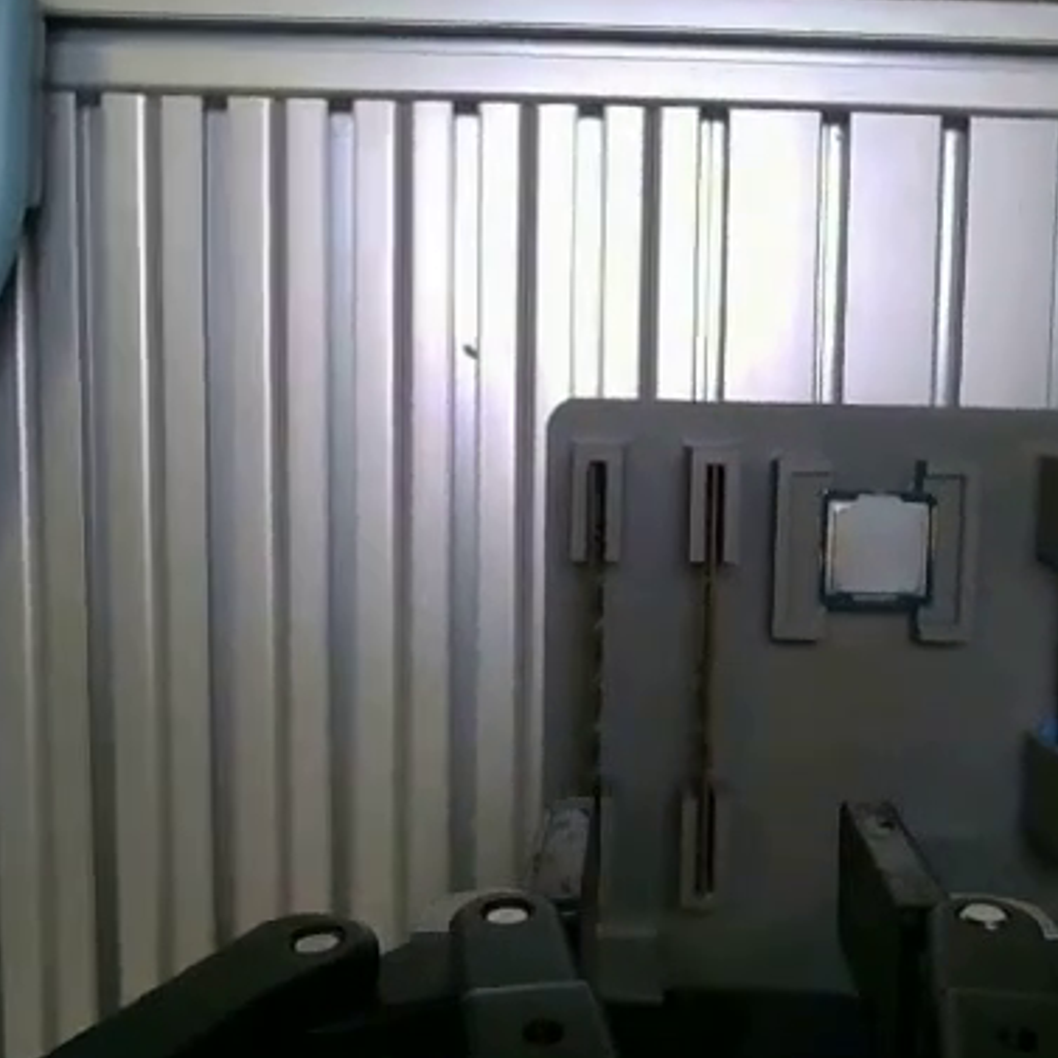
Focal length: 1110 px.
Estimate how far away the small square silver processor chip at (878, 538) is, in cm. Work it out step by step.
True size ≈ 3.5 cm
Opposite edges: (878, 495), (878, 604)
Size in pixels = 604 − 495 = 109 px
Distance from the camera = focal length × true size ÷ size in pixels = 1110 × 3.5 ÷ 109 = 35.6 cm
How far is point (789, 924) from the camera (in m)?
0.372
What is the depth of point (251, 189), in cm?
35.2
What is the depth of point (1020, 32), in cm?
35.3
